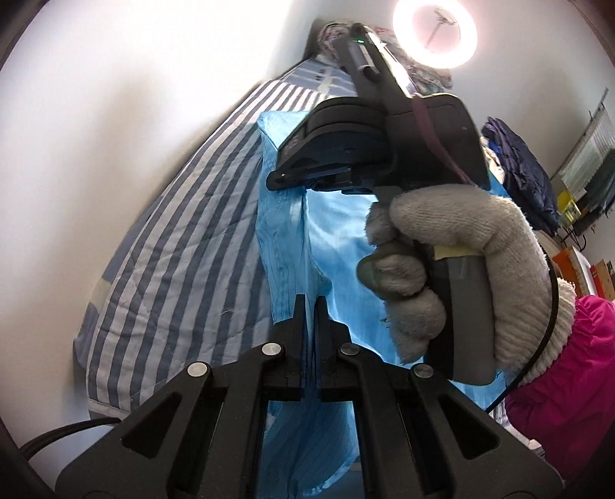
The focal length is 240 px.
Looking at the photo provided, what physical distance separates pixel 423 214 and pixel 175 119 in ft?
1.080

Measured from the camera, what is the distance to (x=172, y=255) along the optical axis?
0.209 m

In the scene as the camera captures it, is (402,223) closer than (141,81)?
Yes

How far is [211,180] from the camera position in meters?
0.274

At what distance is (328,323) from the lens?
0.098 meters

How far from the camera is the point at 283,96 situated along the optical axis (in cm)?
47.7

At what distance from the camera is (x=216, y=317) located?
0.192 meters

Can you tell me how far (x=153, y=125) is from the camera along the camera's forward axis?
21.6cm

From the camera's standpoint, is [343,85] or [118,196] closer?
[118,196]

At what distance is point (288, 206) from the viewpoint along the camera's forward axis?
5.88 inches

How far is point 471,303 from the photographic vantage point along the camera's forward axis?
0.087m

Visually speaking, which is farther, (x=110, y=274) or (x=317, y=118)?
(x=110, y=274)

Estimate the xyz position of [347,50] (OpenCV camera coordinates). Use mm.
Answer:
(24, -121, 109)

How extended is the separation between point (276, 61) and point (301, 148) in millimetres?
692

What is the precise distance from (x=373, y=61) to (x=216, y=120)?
15.16 inches

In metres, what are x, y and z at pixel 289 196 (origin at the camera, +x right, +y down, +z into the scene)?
(-0.013, -0.032, 0.153)

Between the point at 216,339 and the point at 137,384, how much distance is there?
3.53 inches

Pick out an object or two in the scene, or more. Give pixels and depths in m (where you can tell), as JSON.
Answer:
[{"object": "blue-and-white striped sheet", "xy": [173, 245], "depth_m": 0.214}, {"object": "ring light", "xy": [436, 32]}, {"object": "large light-blue pinstriped garment", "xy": [284, 238], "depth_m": 0.141}]
